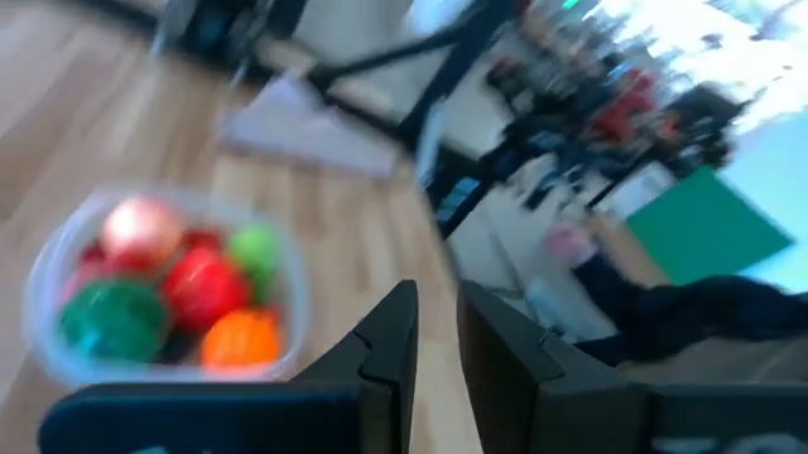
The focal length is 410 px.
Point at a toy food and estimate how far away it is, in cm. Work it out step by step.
Location: (206, 288)
Endpoints: (184, 256), (220, 317)
Size in pixels = sqrt((220 - 184)**2 + (317 - 256)**2) = 71 px
Physical size ~ 4.9 cm
Distance = focal length * physical size / size in pixels = 410 * 4.9 / 71 = 28.3 cm
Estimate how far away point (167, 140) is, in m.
0.42
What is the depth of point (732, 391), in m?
0.04
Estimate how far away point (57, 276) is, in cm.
24.7
